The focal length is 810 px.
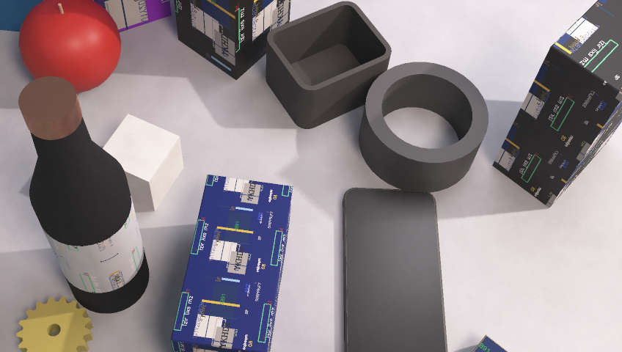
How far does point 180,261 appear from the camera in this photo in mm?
638

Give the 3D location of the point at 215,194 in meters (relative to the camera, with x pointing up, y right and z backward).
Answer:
(-0.013, -0.069, -0.584)

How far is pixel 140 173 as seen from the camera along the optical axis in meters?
0.62

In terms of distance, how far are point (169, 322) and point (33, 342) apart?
98 millimetres

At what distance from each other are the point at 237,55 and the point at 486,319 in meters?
0.30

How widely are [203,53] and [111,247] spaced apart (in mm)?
265

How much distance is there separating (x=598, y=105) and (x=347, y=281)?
0.23 m

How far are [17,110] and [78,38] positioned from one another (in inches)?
3.79

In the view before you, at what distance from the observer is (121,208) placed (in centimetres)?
50.8

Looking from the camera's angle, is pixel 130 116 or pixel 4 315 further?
pixel 130 116

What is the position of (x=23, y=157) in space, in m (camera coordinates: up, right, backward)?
(0.016, -0.241, -0.677)

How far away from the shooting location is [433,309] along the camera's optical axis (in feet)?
2.04

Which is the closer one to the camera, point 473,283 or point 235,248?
point 235,248

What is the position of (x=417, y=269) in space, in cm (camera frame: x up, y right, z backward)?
(-7.4, 8.4, -63.9)

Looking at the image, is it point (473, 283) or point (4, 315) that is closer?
point (4, 315)

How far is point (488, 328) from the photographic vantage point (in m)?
0.63

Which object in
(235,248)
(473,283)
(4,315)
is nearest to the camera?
(235,248)

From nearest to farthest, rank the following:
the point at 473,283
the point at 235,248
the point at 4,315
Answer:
the point at 235,248, the point at 4,315, the point at 473,283

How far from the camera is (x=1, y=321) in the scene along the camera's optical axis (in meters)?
0.60

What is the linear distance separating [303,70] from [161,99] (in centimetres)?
13.1

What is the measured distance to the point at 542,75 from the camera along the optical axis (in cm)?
59.3

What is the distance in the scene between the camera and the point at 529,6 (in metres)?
0.81

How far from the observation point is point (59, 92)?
0.43m
